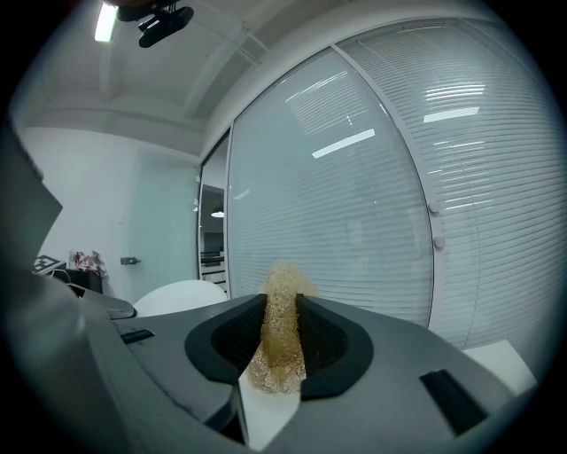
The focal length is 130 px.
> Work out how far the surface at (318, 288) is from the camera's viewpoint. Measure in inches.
Approx. 19.1 inches.
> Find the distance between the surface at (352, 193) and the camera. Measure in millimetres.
Approx. 432 millimetres.
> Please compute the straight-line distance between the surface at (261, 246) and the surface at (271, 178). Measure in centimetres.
Approx. 36.5 centimetres.
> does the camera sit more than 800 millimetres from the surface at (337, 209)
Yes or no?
No.
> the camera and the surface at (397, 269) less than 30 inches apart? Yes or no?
Yes.
